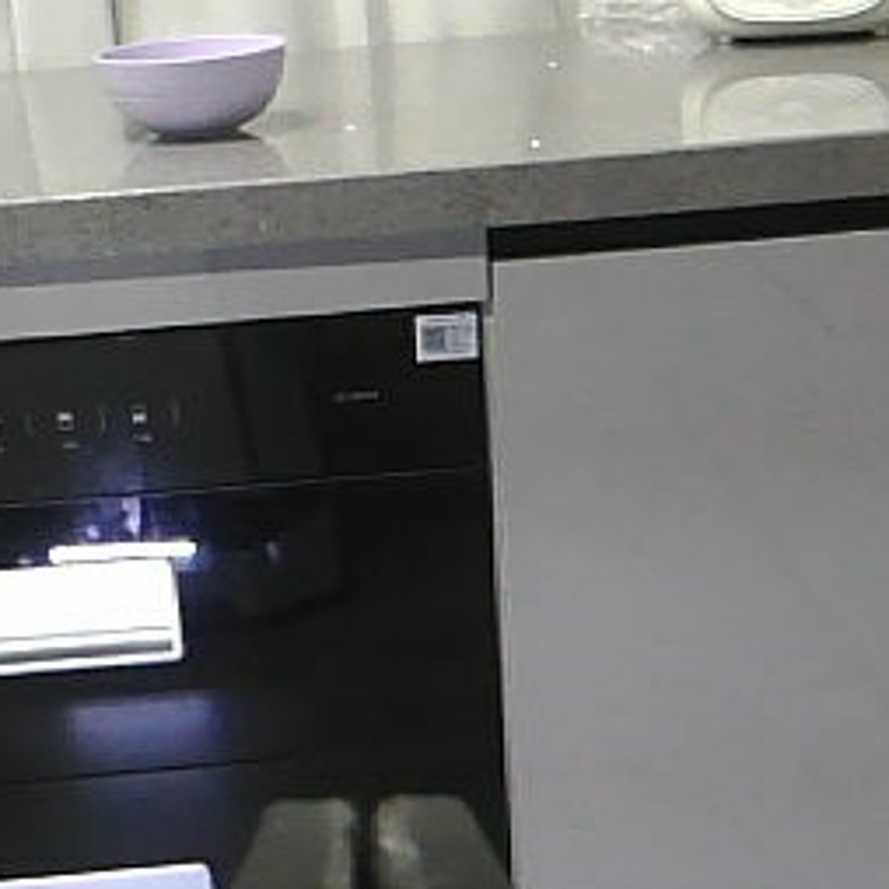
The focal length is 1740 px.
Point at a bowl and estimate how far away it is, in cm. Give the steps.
Pixel: (180, 85)
Edges: (106, 87), (274, 87)
Apparent span = 274 − 106 = 168 px
Physical span ≈ 11.2 cm
Distance from the camera = focal length × physical span / apparent span = 1740 × 11.2 / 168 = 116.0 cm
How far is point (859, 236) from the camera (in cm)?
106.7
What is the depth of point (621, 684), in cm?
118.2
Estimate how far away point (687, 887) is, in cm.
124.5
